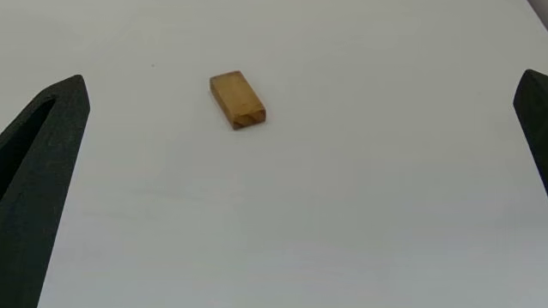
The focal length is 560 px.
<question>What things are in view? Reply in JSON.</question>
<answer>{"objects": ["small brown block", "pale flat surface", "two dark gripper fingers"]}</answer>
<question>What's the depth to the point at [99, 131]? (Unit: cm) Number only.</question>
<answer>44.7</answer>
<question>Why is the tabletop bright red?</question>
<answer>The surface isn't red; it is a plain whitish grey.</answer>
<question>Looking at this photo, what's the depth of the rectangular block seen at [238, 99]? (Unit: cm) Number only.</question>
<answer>45.5</answer>
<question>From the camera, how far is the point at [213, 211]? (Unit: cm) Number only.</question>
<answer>39.2</answer>
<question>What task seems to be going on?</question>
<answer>Probably picking up a small object</answer>
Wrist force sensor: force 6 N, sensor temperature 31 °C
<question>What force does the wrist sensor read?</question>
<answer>The wrist sensor reads a force of 6 N.</answer>
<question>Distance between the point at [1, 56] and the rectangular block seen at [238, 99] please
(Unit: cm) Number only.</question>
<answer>25.2</answer>
